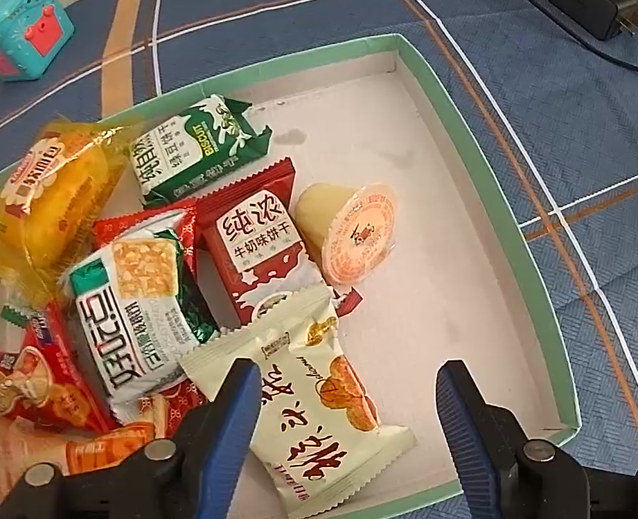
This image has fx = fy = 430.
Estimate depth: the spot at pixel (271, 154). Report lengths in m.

0.233 m.

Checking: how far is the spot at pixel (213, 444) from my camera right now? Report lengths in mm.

84 mm.

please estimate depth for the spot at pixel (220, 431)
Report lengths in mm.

89 mm.

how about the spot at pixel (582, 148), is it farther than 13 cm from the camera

Yep.

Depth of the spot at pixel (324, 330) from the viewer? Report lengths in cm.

16.6 cm.

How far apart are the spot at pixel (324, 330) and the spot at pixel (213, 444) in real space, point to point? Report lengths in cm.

8.6 cm.

